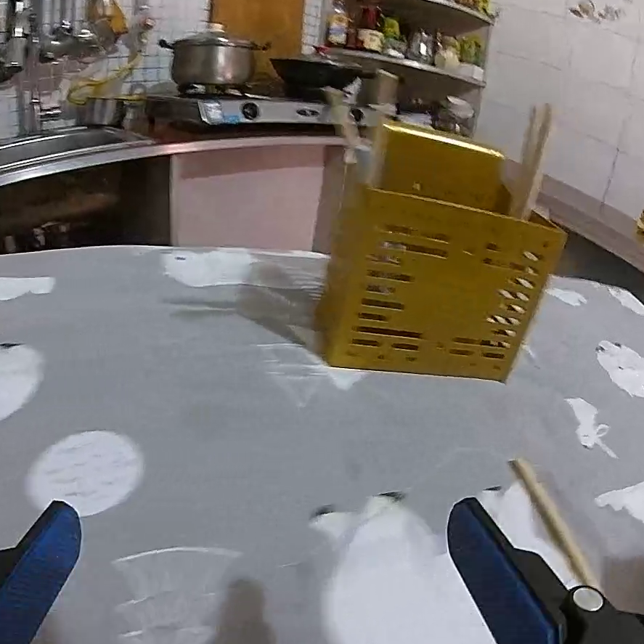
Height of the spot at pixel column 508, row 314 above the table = 0.054 metres
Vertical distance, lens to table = 0.188 metres
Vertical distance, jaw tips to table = 0.076 metres
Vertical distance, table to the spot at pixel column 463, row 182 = 0.122 metres
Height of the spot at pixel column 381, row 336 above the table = 0.023 metres
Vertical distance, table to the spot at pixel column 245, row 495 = 0.000 metres
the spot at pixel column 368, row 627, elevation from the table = 0.000 metres
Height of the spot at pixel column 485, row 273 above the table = 0.082 metres
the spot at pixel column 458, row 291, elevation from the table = 0.065 metres
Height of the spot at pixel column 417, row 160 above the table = 0.132 metres
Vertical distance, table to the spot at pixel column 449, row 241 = 0.098 metres
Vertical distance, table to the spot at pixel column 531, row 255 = 0.100 metres
